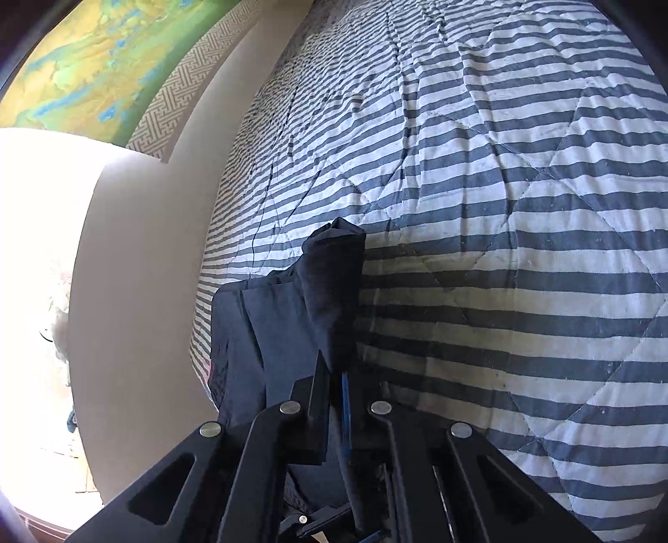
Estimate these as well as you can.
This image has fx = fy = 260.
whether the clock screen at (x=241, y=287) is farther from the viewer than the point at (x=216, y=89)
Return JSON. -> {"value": null}
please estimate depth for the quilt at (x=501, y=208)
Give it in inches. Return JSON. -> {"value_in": 4.8}
